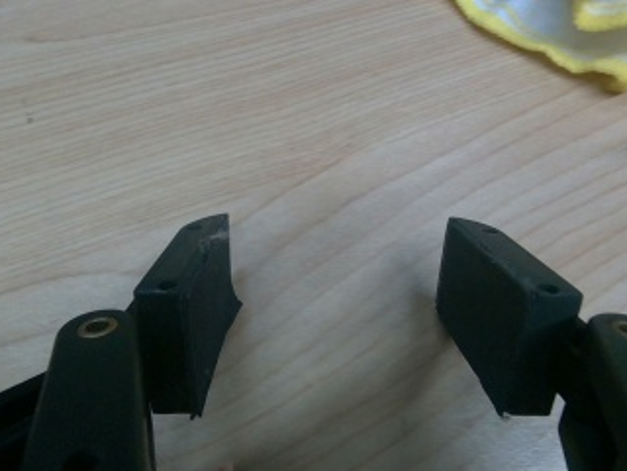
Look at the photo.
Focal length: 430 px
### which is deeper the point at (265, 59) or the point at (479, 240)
point at (265, 59)

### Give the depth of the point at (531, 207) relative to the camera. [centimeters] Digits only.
12.4

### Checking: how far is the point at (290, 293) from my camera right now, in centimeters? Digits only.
10.8

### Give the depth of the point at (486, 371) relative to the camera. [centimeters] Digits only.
7.7

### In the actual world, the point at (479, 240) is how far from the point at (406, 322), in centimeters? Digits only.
3.3

